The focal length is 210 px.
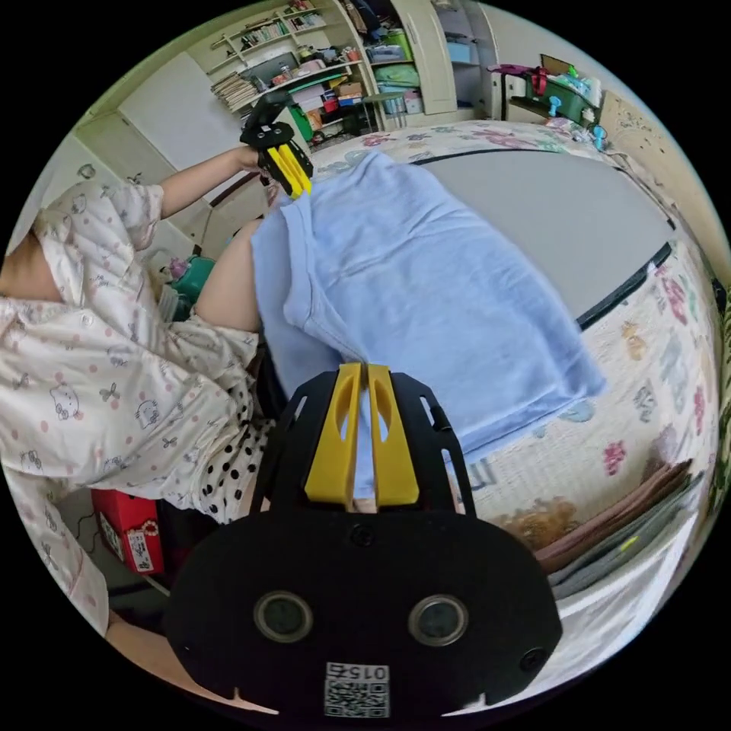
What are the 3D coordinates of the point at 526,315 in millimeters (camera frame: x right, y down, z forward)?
(194, -66, 211)

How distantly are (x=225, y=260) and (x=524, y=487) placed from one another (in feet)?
2.19

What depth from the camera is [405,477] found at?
2.52 inches

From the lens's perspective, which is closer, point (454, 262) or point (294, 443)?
point (294, 443)

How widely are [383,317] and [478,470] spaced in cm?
20.3

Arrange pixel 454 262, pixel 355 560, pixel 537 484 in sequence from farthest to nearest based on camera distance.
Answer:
pixel 454 262
pixel 537 484
pixel 355 560

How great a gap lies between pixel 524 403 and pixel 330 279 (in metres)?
0.29

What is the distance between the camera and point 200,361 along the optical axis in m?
0.35

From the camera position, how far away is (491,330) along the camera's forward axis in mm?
217

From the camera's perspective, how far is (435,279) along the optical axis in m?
0.25

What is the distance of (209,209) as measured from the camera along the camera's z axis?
1824 millimetres

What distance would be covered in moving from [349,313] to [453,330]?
0.412 ft

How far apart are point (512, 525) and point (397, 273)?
334 millimetres

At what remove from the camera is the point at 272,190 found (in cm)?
47.0

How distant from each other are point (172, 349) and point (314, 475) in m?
0.46

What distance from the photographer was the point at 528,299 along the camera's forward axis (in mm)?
210

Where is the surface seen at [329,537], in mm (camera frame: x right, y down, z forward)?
(-9, 41, 44)

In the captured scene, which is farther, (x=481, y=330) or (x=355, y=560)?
(x=481, y=330)

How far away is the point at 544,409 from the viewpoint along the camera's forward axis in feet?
0.62

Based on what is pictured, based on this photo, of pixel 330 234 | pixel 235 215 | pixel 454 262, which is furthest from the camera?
pixel 235 215

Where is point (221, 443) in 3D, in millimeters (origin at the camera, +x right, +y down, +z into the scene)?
(-241, 122, 302)

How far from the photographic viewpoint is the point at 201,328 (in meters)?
0.40

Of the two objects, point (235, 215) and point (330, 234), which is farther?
point (235, 215)
